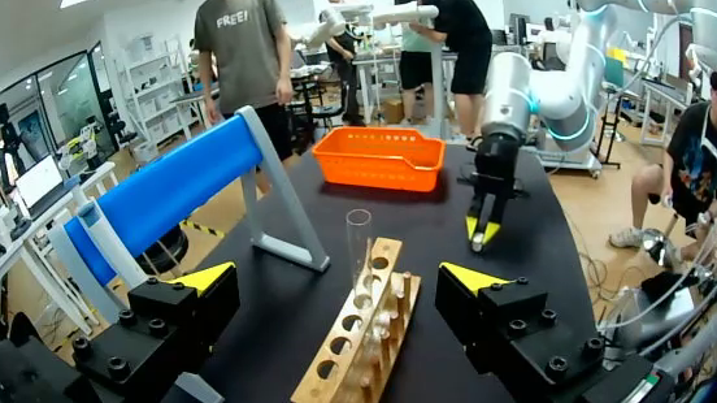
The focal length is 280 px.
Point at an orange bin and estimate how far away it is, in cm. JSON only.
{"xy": [392, 159], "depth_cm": 56.1}
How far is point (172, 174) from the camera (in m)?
0.27
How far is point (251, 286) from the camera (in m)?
0.42
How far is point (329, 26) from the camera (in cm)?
153.8
